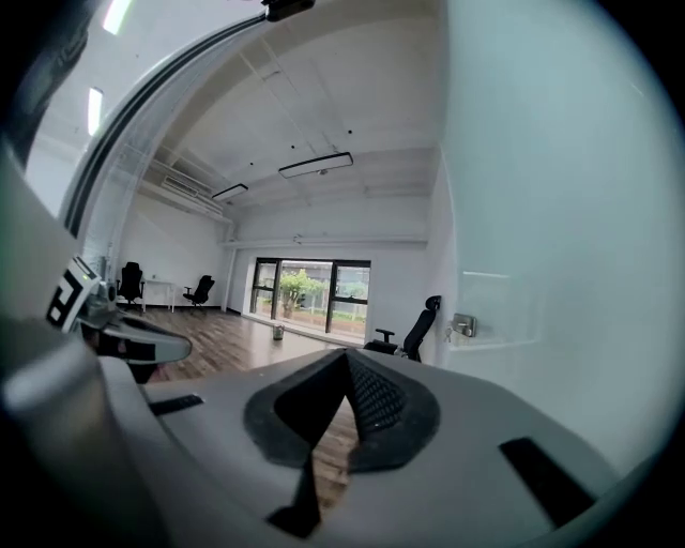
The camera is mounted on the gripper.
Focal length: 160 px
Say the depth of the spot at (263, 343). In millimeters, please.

2663 mm

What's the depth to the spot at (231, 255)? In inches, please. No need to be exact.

186 in

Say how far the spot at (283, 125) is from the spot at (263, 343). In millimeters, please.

3723 mm

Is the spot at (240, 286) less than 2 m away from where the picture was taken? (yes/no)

No

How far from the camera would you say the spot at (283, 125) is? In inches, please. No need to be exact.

76 in

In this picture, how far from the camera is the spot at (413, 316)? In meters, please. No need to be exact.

2.76 m

